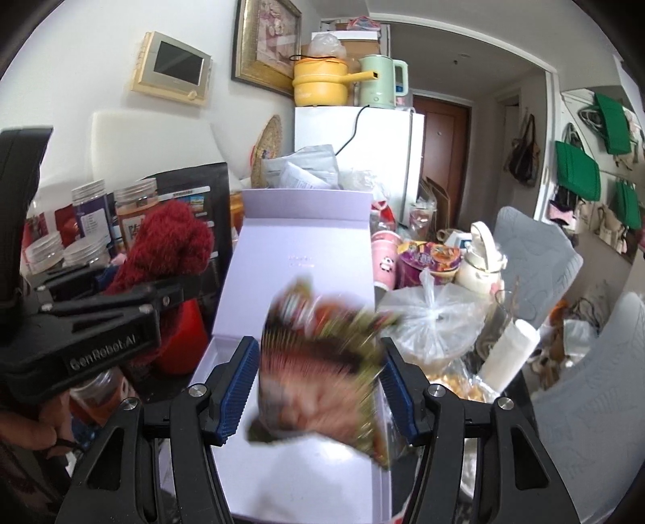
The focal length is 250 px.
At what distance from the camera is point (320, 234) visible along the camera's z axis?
40.5 cm

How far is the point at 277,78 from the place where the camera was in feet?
2.301

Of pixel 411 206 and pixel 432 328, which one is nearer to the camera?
pixel 432 328

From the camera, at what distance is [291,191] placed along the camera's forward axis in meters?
0.395

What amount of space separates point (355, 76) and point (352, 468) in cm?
101.9

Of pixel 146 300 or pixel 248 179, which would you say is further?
pixel 248 179

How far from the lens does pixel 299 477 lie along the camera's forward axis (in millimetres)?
204

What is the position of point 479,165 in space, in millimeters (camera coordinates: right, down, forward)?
(2140, -1446, 2521)

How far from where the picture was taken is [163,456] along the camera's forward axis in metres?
0.162

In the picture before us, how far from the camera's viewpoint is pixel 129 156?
0.337 m

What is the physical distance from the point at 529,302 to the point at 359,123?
0.809 m

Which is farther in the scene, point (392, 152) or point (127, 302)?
point (392, 152)

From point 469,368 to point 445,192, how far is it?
0.960 metres

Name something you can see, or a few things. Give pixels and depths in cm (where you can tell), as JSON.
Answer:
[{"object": "white fridge", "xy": [363, 153], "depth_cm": 84.8}, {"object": "box", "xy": [298, 278]}, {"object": "clear plastic bag", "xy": [435, 323]}, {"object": "cereal packet", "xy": [323, 367]}, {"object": "paper roll", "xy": [512, 351], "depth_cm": 23.3}]

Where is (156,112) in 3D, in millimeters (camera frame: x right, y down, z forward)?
(-342, -347, 361)

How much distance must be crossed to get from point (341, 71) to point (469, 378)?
1018 mm

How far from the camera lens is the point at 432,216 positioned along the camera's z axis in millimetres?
695

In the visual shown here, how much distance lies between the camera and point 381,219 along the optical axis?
0.694 m
